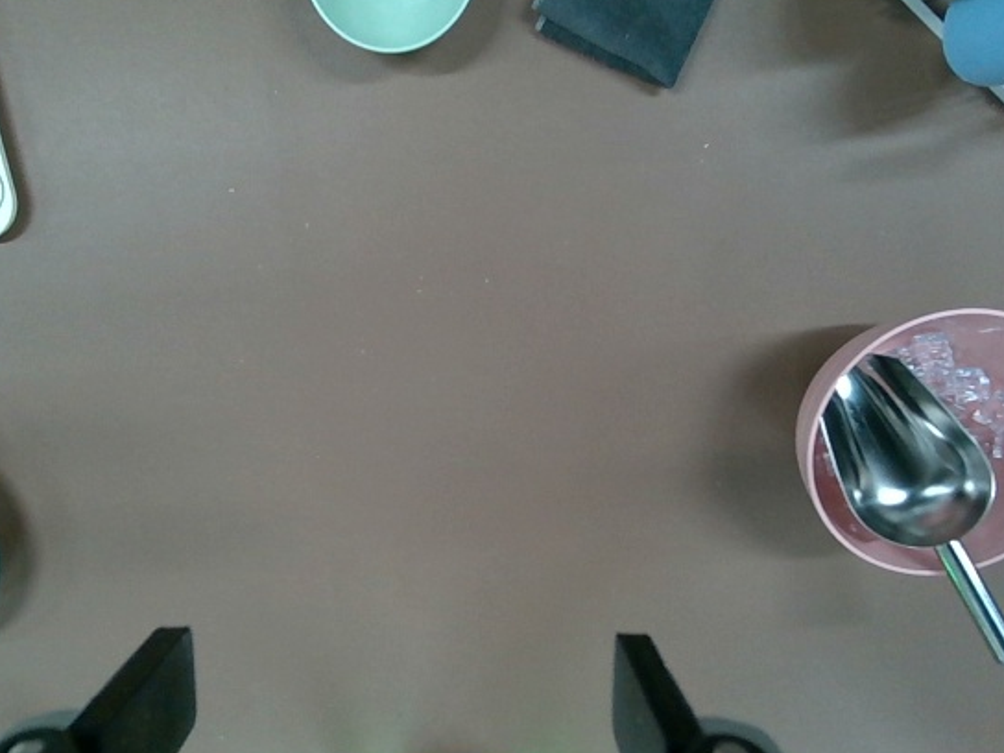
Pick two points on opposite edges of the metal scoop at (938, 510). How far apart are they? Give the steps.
Real size ≈ 8.4 cm
Opposite edges: (901, 544), (989, 465)
Size in pixels = sqrt((989 - 901)^2 + (544 - 465)^2) = 118 px
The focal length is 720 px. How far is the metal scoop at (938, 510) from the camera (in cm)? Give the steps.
Depth = focal length * real size / size in pixels = 720 * 8.4 / 118 = 51.3 cm
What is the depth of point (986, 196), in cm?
55.0
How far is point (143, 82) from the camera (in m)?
0.56
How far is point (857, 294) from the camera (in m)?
0.57
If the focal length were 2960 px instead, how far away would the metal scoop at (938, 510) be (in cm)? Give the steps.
Depth = focal length * real size / size in pixels = 2960 * 8.4 / 118 = 210.7 cm
